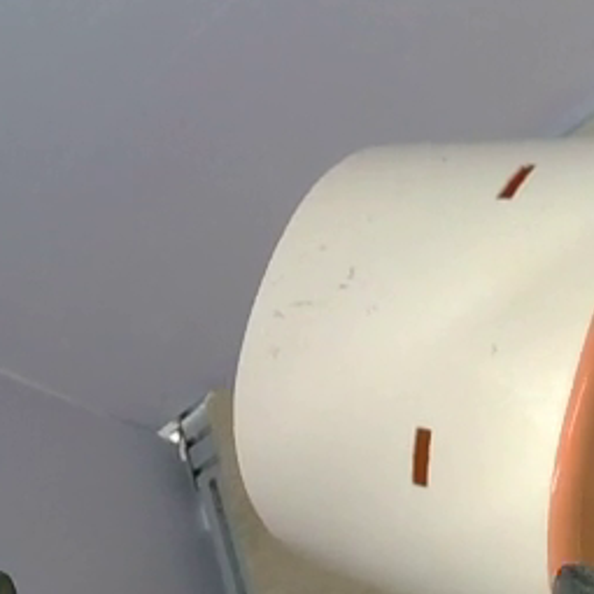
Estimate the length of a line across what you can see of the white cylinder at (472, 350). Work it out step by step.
Actual span ≈ 20.0 cm
Edge pixels: (389, 591), (545, 142)
Span in the image = √((545 − 389)² + (591 − 142)²) = 475 px
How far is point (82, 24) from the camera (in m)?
0.501
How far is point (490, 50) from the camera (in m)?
0.586
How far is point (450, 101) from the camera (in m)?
0.612
